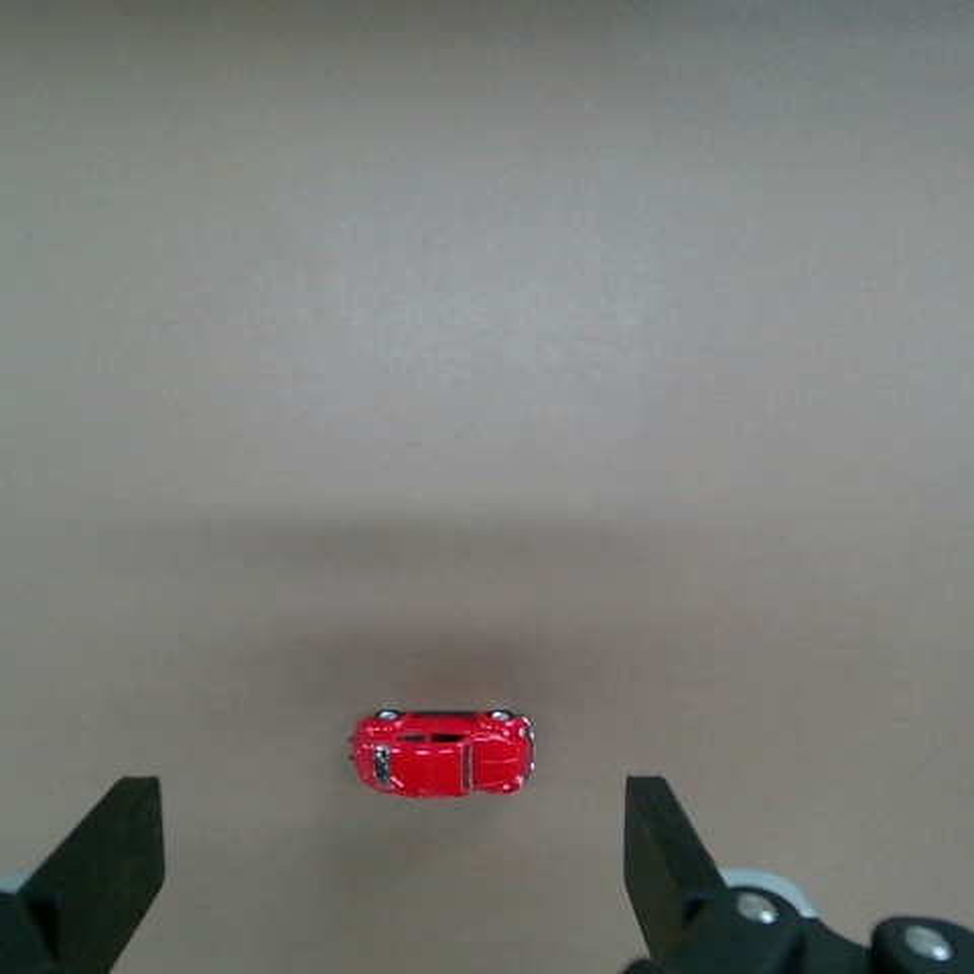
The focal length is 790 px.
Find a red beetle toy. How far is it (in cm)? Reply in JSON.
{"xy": [427, 751], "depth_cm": 43.8}
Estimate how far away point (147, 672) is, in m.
0.483
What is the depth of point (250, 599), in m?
0.477
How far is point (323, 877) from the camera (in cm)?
49.9
